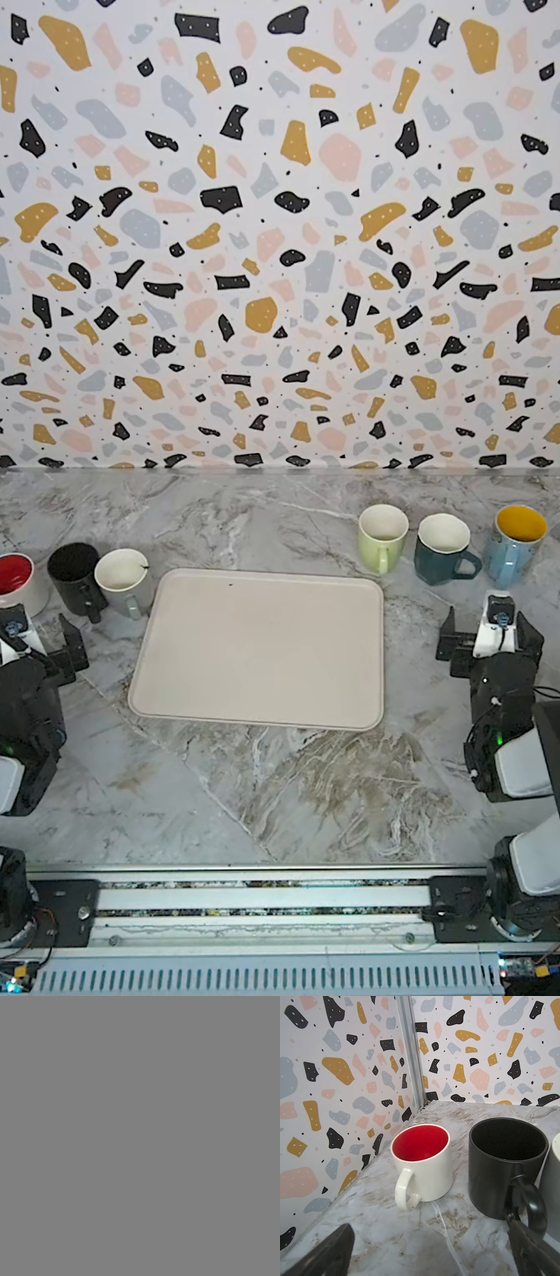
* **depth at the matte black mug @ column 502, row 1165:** 15.0 centimetres
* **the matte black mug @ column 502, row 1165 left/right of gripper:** right
